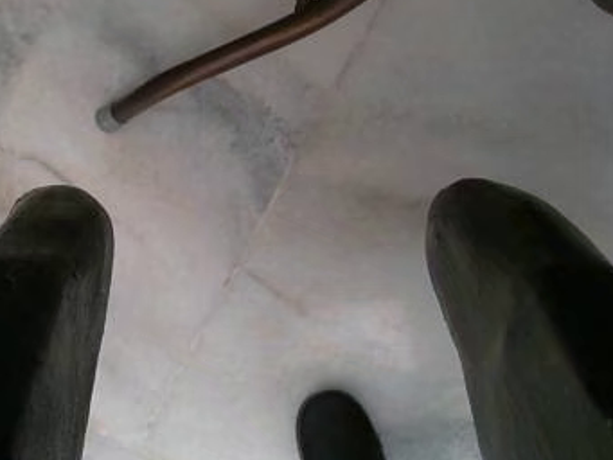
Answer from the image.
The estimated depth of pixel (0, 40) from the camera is seventy centimetres.
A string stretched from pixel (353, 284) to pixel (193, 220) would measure sixteen centimetres.
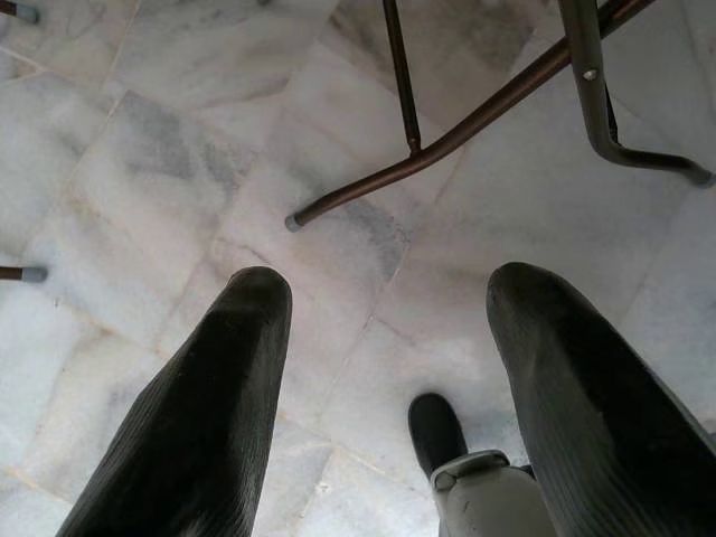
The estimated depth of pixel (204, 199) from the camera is seventy-four centimetres.
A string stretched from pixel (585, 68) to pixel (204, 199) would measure fifty-eight centimetres.
